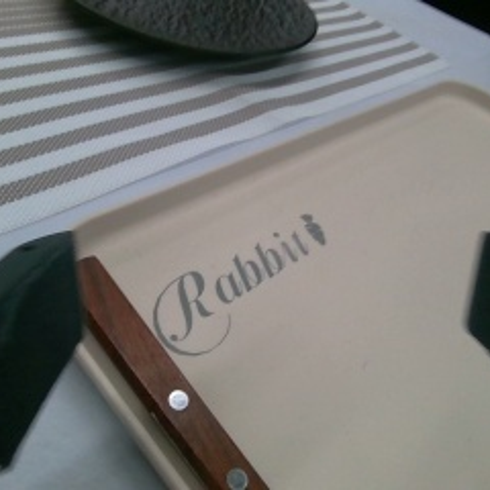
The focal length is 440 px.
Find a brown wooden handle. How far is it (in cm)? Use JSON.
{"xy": [154, 378], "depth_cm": 13.4}
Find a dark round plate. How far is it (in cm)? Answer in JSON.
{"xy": [233, 27], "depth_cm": 34.0}
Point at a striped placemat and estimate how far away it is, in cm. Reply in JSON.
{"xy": [29, 109], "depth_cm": 23.1}
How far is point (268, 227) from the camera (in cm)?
20.7
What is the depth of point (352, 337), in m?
0.18
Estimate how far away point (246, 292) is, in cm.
17.9
